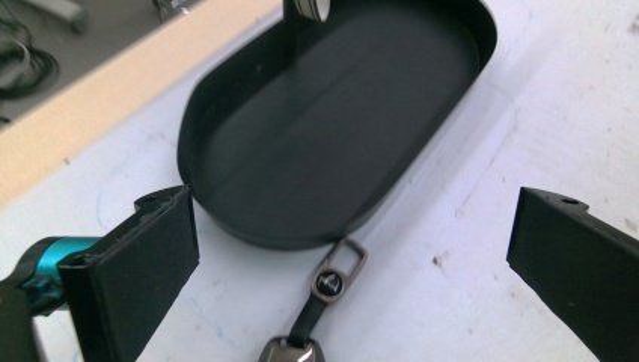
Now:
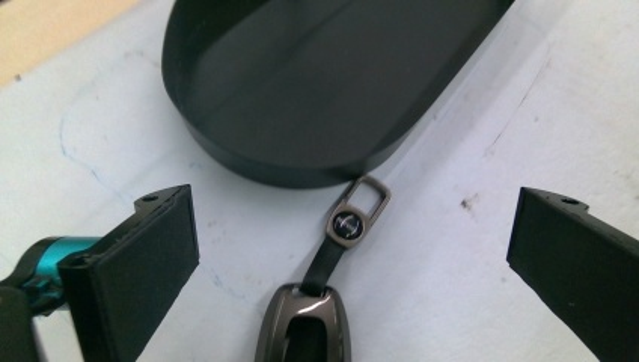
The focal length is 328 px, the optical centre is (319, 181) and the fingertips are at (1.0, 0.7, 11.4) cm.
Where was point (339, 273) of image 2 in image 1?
[321, 326]
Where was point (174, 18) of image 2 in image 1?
[190, 104]
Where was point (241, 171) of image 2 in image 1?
[240, 236]
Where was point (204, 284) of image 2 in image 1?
[208, 335]
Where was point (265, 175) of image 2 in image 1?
[260, 240]
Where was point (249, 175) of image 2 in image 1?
[246, 239]
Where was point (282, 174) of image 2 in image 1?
[272, 242]
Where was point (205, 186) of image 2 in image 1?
[211, 250]
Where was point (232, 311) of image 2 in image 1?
[230, 359]
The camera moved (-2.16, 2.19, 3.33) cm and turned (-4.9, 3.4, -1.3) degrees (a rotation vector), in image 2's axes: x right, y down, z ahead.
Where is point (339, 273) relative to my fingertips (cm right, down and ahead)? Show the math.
Match in image 1: (321, 326)
Lens distortion: small
Without the rotation = (321, 326) rotated by (4.9, -3.4, 1.3) degrees = (299, 294)
Parallax in x = 299 - 339 = -40 px
Pixels from centre = 299 - 319 = -20 px
Depth = (focal length * move right - pixels from centre * move ahead) / parallax = (328 * (-2.16) - (-20) * 3.33) / (-40) = (-708.48 - (-66.6)) / (-40) = -641.88 / (-40) = 16.0 cm
Right of the camera = (x - centre x) * depth / focal length = (339 - 319) * 16.0 / 328 = 1.0 cm
Down from the camera = (y - centre y) * depth / focal length = (273 - 181) * 16.0 / 328 = 4.5 cm
Offset = (right, down, depth) - fingertips = (1.0, 4.5, 16.0) - (1.0, 0.7, 11.4) = (0.0, 3.8, 4.6) cm
If I closed now, would that point be between the fingertips? no
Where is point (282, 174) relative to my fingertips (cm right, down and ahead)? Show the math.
Match in image 1: (272, 242)
Lens distortion: small
Without the rotation = (272, 242) rotated by (4.9, -3.4, 1.3) degrees = (252, 213)
Parallax in y = 213 - 174 = 39 px
Pixels from centre = 213 - 181 = 32 px
Depth = (focal length * move down - pixels from centre * move ahead) / parallax = (328 * 2.19 - 32 * 3.33) / 39 = (718.32 - 106.56) / 39 = 611.76 / 39 = 15.7 cm
Right of the camera = (x - centre x) * depth / focal length = (282 - 319) * 15.7 / 328 = -1.8 cm
Down from the camera = (y - centre y) * depth / focal length = (174 - 181) * 15.7 / 328 = -0.3 cm
Offset = (right, down, depth) - fingertips = (-1.8, -0.3, 15.7) - (1.0, 0.7, 11.4) = (-2.8, -1.0, 4.3) cm
If I closed now, would that point be between the fingertips? no
